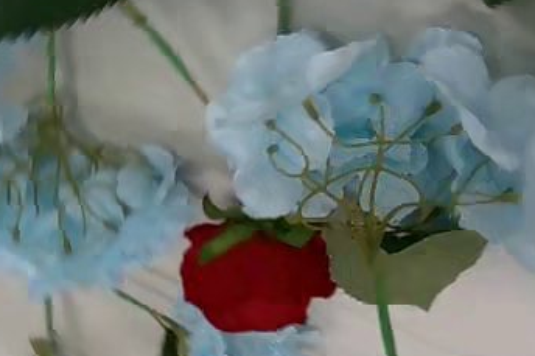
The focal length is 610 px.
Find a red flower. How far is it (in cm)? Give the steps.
Location: (260, 280)
Edge pixels: (182, 277), (330, 277)
Apparent size = 330 − 182 = 148 px
Real size ≈ 7.9 cm
Depth = focal length × real size ÷ apparent size = 610 × 7.9 ÷ 148 = 32.6 cm
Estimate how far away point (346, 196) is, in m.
0.269
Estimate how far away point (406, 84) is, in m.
0.258
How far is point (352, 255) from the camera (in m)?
0.304
